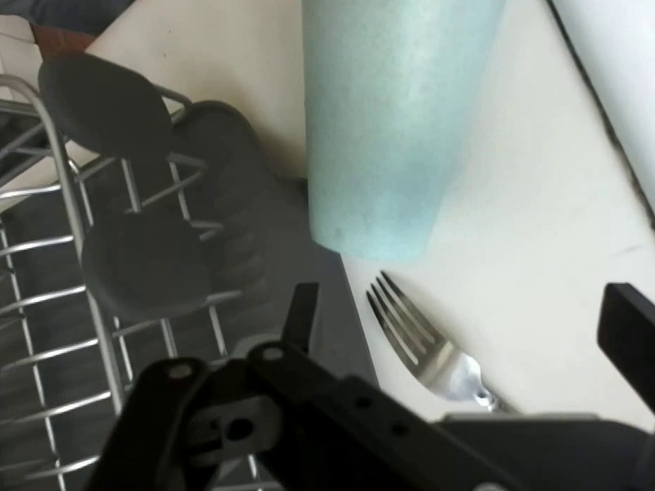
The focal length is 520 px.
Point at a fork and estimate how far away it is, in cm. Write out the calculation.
Pixel: (432, 359)
Edges: (415, 376), (449, 340)
Size in pixels = √((449 − 415)² + (376 − 340)²) = 50 px
True size ≈ 2.5 cm
Depth = focal length × true size ÷ size in pixels = 520 × 2.5 ÷ 50 = 26.0 cm
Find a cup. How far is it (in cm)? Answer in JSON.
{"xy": [396, 123], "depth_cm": 19.6}
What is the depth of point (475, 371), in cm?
24.4
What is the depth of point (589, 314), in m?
0.225
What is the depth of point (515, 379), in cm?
24.0
